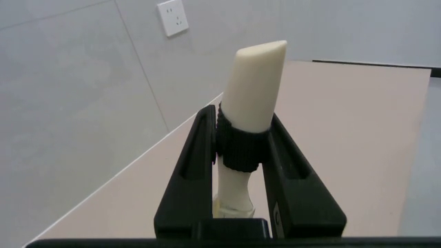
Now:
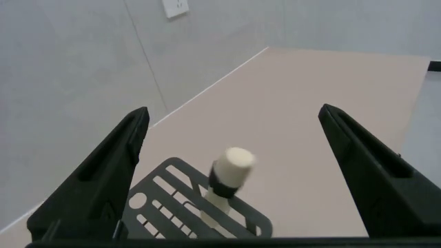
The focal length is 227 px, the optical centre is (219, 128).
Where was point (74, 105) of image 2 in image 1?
[71, 130]
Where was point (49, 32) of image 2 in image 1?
[45, 57]
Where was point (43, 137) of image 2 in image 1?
[38, 166]
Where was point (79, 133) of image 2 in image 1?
[77, 159]
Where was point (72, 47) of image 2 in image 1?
[68, 71]
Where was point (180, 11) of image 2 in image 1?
[180, 29]
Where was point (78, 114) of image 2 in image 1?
[75, 139]
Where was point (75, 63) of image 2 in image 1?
[72, 87]
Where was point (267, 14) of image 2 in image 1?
[265, 26]
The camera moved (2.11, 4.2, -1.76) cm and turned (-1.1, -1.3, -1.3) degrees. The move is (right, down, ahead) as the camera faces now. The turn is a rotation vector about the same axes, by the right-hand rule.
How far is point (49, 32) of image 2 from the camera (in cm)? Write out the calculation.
Match in image 1: (45, 57)
Lens distortion: small
Without the rotation = (45, 57) rotated by (1.1, 1.3, 1.3) degrees = (54, 50)
Disparity in y = 50 - 32 = 18 px
Pixels from centre = 50 - 128 = -78 px
Depth = (focal length × move down - pixels from centre × move ahead) / disparity = (227 × 4.2 - (-78) × (-1.76)) / 18 = (953.4 - 137.28) / 18 = 816.12 / 18 = 45.3 cm
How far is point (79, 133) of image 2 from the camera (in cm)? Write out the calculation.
Match in image 1: (77, 159)
Lens distortion: small
Without the rotation = (77, 159) rotated by (1.1, 1.3, 1.3) degrees = (84, 151)
Disparity in y = 151 - 133 = 18 px
Pixels from centre = 151 - 128 = 23 px
Depth = (focal length × move down - pixels from centre × move ahead) / disparity = (227 × 4.2 - 23 × (-1.76)) / 18 = (953.4 - (-40.48)) / 18 = 993.88 / 18 = 55.2 cm
